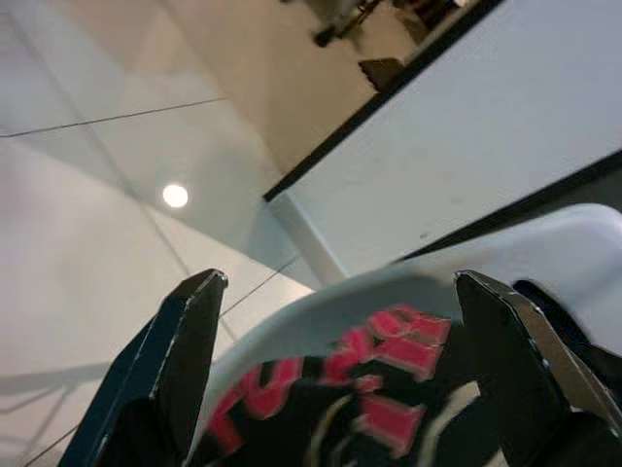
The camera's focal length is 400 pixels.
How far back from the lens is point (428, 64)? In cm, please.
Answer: 77.7 cm
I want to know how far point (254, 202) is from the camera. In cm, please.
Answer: 100.9 cm
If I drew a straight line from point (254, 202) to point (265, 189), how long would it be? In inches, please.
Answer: 2.4 in
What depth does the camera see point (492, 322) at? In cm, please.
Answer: 9.2 cm
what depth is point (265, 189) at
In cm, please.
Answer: 105.0 cm
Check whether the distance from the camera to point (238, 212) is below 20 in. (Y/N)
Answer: N
